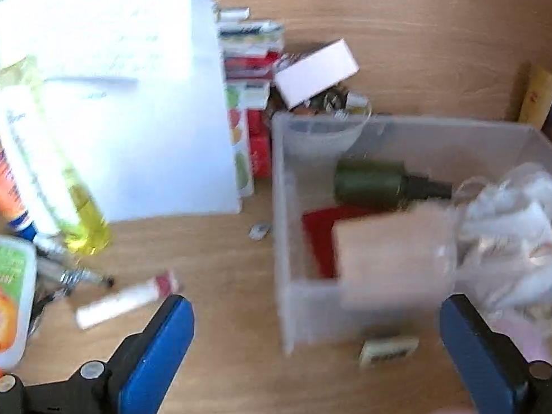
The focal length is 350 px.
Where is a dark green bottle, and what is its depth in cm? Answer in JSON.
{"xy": [373, 183], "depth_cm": 25.8}
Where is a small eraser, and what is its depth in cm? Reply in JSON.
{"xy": [387, 351], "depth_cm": 18.7}
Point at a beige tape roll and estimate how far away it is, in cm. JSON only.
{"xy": [396, 259], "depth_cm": 18.6}
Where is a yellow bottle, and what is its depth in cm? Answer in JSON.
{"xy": [76, 203], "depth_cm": 21.9}
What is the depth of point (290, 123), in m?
0.269
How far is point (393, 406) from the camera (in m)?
0.177
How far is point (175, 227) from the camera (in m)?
0.278
